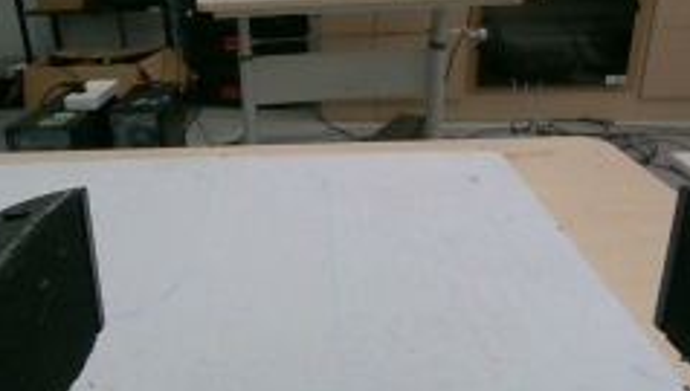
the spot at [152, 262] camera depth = 312mm
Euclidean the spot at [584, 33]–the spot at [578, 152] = 2387mm
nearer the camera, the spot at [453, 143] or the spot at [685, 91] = The spot at [453, 143]
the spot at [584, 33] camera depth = 2661mm
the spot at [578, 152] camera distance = 506mm
